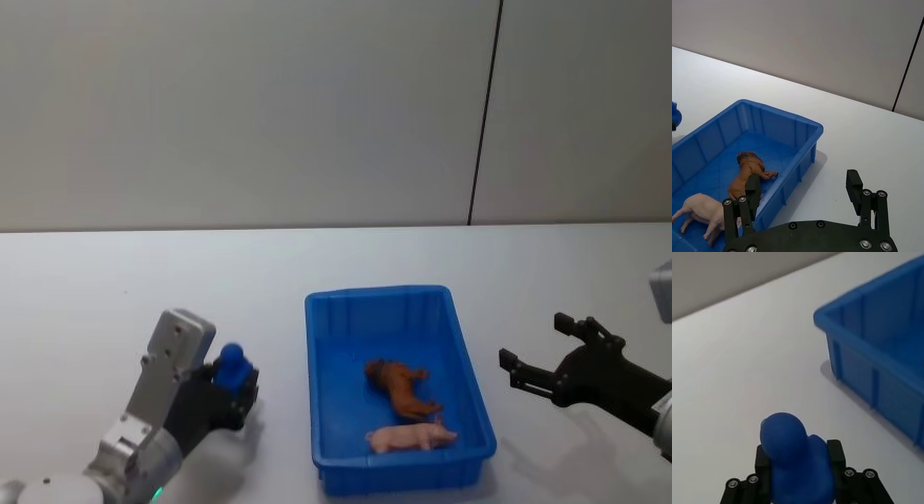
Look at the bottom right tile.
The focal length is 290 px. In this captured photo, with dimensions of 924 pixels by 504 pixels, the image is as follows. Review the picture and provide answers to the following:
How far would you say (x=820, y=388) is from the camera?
0.282 metres

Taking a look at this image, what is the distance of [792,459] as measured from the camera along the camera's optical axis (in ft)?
0.499

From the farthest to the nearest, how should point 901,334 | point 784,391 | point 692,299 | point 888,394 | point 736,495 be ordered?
point 692,299, point 901,334, point 784,391, point 888,394, point 736,495

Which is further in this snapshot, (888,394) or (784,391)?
(784,391)

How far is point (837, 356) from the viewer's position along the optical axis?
0.254 meters

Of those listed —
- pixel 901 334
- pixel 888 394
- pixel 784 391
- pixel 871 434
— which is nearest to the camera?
pixel 888 394

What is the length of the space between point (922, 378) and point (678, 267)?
350 mm

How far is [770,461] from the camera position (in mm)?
159

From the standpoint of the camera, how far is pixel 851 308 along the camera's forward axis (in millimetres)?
255

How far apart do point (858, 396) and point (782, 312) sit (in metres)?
0.174

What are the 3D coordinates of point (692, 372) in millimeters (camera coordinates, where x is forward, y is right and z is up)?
(322, -117, 6)

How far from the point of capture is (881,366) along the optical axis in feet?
0.629

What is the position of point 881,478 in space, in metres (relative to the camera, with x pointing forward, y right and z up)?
(0.214, 0.059, -0.070)

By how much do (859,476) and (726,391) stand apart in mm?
178

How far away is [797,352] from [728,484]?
0.193 meters

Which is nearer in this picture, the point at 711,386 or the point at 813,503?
the point at 813,503

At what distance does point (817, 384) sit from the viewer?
0.287m

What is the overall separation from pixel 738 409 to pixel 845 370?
0.346 feet

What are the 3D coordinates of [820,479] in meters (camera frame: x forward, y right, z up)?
(0.157, 0.012, -0.052)

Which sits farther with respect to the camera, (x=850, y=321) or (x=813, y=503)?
(x=850, y=321)

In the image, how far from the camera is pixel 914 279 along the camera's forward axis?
28.3 centimetres

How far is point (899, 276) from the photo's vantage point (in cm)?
26.8

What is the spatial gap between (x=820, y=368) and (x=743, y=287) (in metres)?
0.224
